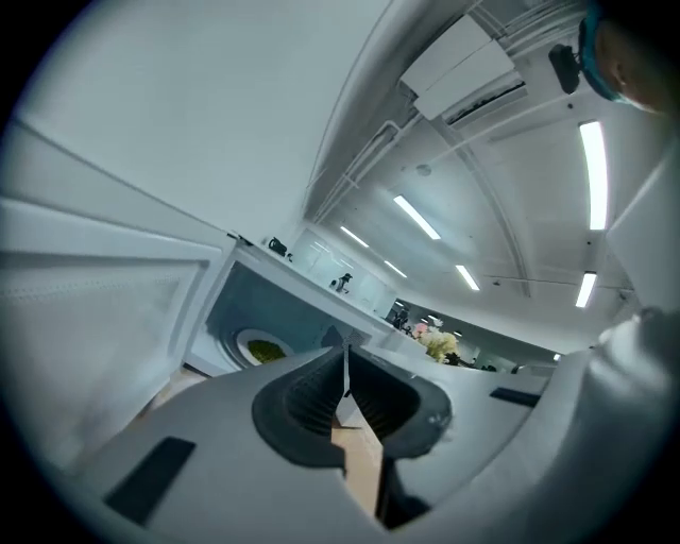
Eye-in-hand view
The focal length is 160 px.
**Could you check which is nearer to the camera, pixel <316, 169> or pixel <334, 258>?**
Pixel <316, 169>, by the look of it.

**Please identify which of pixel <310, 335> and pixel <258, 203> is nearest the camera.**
Pixel <310, 335>.

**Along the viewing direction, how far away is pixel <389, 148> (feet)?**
Maybe 5.4 feet.

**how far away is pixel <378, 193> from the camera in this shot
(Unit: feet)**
12.5 feet, roughly.

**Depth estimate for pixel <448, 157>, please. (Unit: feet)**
Somewhere near 6.3 feet.

